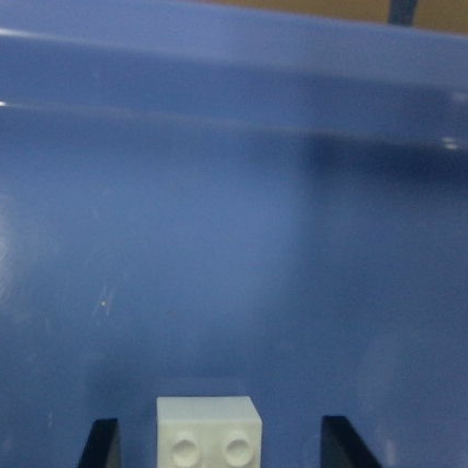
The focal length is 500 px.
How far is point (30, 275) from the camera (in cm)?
16.9
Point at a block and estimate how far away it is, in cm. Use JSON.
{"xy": [209, 436], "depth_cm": 15.8}
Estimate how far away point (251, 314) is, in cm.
17.6
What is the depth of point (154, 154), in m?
0.167
